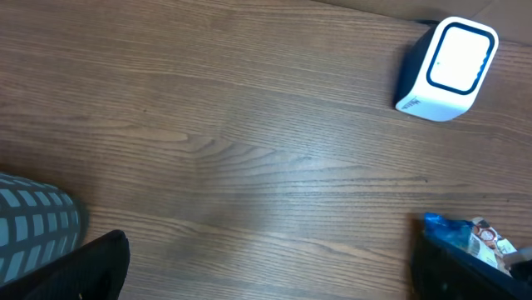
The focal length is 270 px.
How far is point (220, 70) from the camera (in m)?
0.417
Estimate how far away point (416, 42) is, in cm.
44.6
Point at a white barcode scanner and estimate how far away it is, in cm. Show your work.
Location: (450, 57)
Edges: (409, 53), (480, 84)
Size in the image = sqrt((480 - 409)**2 + (84 - 53)**2) = 77 px
Real size ~ 10.6 cm
Depth = focal length * real size / size in the image = 270 * 10.6 / 77 = 37.2 cm
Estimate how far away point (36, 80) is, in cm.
39.6
